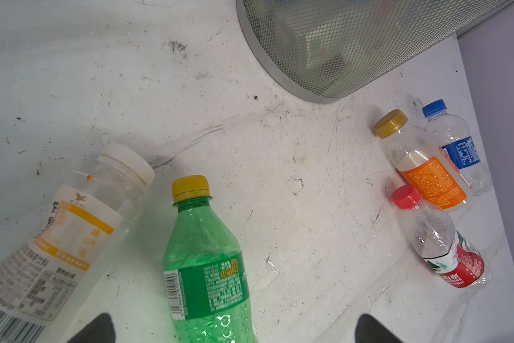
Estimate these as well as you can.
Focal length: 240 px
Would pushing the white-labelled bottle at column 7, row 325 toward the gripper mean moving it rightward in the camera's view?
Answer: yes
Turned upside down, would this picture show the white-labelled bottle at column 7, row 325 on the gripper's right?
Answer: yes
